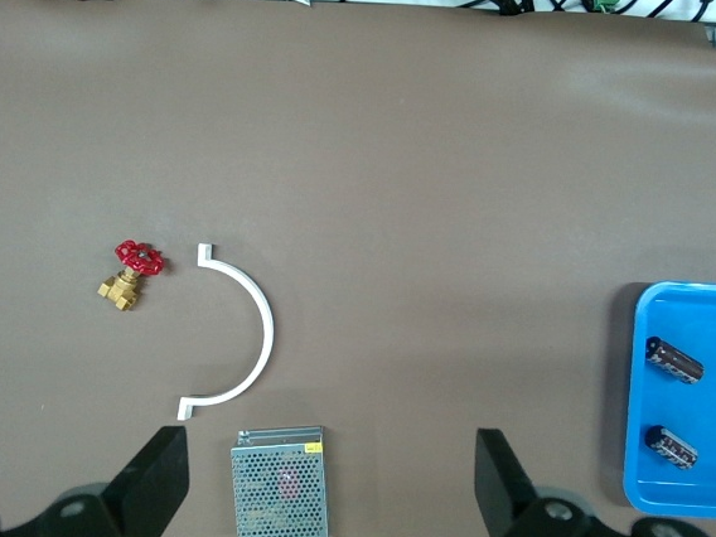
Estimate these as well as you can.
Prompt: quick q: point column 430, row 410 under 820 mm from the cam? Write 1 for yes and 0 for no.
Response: 1

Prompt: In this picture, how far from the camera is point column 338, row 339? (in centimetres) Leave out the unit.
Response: 56.5

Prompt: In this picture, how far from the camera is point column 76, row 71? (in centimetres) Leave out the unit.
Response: 55.9

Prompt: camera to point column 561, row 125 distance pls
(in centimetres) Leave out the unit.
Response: 57.1

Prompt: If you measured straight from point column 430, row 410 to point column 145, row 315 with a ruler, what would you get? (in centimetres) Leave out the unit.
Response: 34.6

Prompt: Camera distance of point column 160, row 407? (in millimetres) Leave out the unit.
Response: 561

